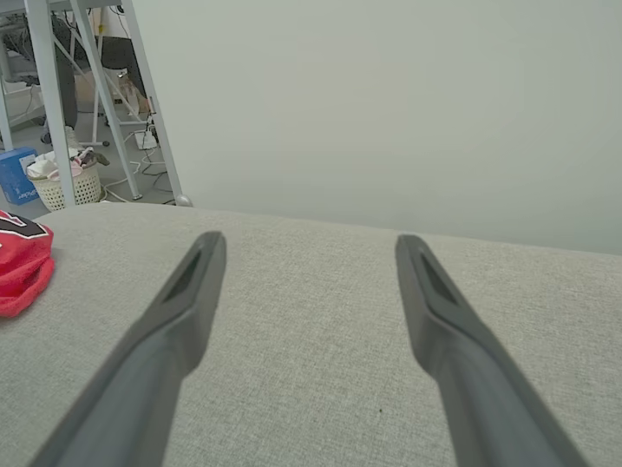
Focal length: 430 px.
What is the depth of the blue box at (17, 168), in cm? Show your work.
Actual size ≈ 20.9 cm
Opposite edges: (11, 150), (28, 200)
Size in the image = √((28 − 11)² + (200 − 150)²) = 53 px
Depth = focal length × actual size / size in the image = 430 × 20.9 / 53 = 169.6 cm
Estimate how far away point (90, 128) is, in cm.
244.5
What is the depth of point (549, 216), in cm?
57.2
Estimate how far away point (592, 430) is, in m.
0.220
